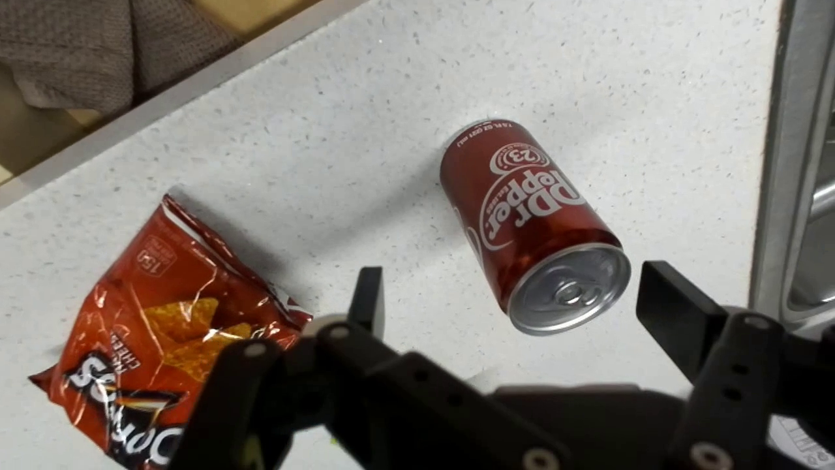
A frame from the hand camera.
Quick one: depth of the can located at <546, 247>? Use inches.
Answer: 7.2 in.
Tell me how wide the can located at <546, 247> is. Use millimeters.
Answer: 52 mm.
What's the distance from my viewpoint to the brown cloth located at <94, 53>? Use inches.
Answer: 11.7 in.
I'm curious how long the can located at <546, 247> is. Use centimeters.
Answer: 11.1 cm.
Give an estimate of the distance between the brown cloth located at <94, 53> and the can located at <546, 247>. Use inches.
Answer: 11.8 in.
